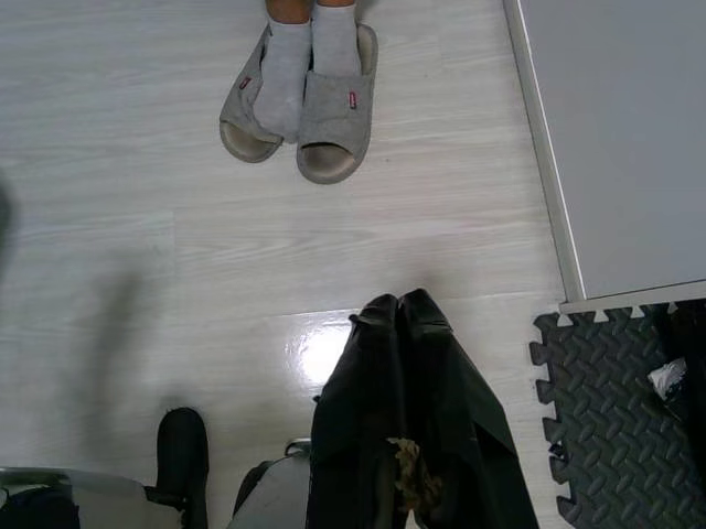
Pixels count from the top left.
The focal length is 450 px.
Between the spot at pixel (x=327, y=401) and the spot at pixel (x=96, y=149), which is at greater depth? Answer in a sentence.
The spot at pixel (x=96, y=149) is farther.
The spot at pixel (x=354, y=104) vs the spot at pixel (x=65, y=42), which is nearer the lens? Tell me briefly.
The spot at pixel (x=354, y=104), I think.
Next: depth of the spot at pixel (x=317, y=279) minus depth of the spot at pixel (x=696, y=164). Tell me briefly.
29.3 centimetres more distance.
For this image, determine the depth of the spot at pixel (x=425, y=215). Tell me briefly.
Roughly 70.1 centimetres.
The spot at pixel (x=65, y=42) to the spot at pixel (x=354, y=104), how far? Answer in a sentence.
It comes to 57.2 centimetres.
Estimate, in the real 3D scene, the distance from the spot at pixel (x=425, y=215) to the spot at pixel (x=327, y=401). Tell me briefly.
About 64.5 centimetres.
